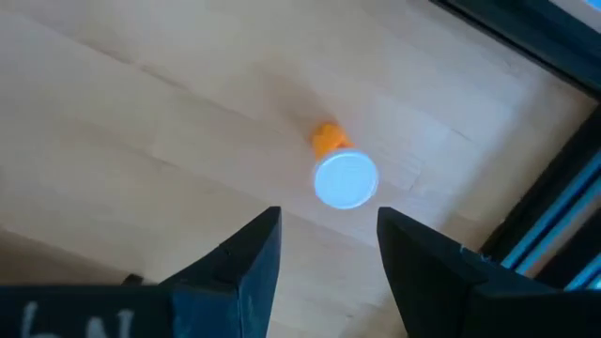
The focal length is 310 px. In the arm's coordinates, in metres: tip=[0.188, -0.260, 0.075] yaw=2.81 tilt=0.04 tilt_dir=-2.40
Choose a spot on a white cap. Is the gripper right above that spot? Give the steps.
White cap: pixel (343, 176)
Where the gripper would land: (321, 191)
Offset right in the picture ~ 0.009 m
Offset up in the picture ~ 0.006 m
Picture right, in the arm's axes = (cos(yaw), sin(yaw)) = (cos(2.81), sin(2.81)) = (-0.946, 0.326)
Picture up, in the arm's axes = (-sin(yaw), cos(yaw)) = (-0.326, -0.946)
Move = offset right * picture right + offset up * picture up = 0.009 * (-0.946, 0.326) + 0.006 * (-0.326, -0.946) = (-0.010, -0.003) m
Goal = tip + move = (0.188, -0.260) + (-0.010, -0.003) = (0.178, -0.263) m
Distance to move = sqrt((-0.010)**2 + (-0.003)**2) = 0.010 m
Lined up (within 0.02 m)? 0.010 < 0.02, so yes
